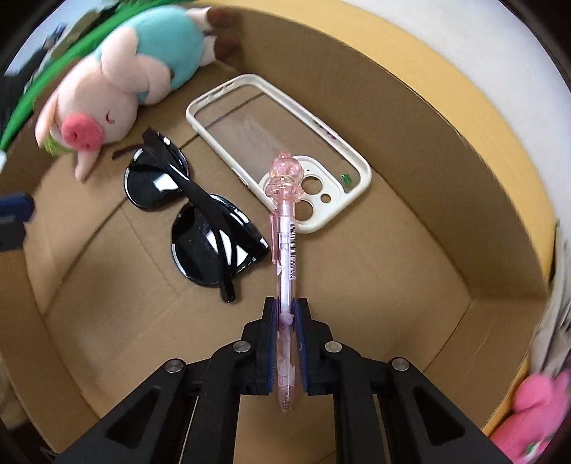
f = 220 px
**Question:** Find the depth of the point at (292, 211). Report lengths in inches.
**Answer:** Roughly 5.0 in.

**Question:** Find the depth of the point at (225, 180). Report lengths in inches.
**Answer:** Roughly 5.8 in.

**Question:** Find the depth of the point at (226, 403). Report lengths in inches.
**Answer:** Roughly 2.0 in.

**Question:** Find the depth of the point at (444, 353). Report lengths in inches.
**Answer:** Roughly 4.9 in.

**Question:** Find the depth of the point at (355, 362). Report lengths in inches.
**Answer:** Roughly 2.7 in.

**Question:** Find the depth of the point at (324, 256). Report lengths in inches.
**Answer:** Roughly 5.6 in.

